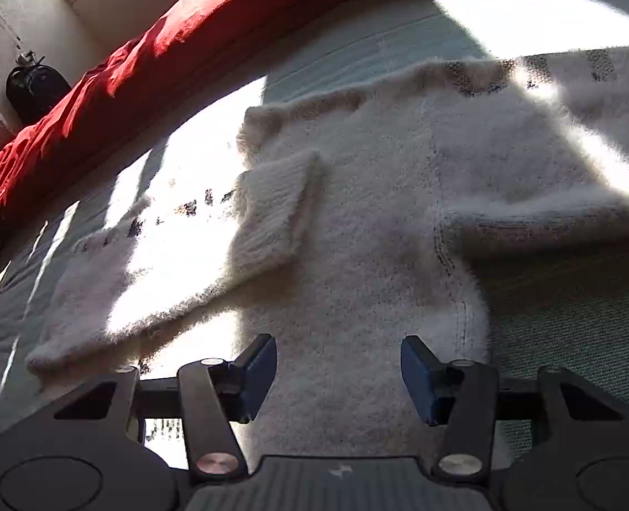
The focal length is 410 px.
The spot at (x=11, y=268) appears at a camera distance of 79.8 cm.
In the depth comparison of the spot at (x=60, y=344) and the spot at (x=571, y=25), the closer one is the spot at (x=571, y=25).
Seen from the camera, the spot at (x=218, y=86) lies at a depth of 59.9 cm.
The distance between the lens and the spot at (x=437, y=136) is 23.5 cm.
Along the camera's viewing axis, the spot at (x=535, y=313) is 16.0 cm out.
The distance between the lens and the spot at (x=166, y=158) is 53.6 cm.
